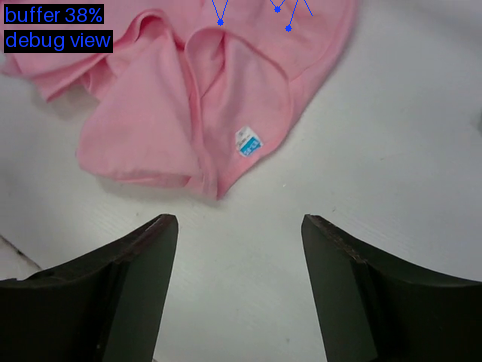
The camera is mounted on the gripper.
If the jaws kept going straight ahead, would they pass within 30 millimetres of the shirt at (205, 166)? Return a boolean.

False

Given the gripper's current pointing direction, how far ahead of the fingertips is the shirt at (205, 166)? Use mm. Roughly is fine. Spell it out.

One hundred seven millimetres

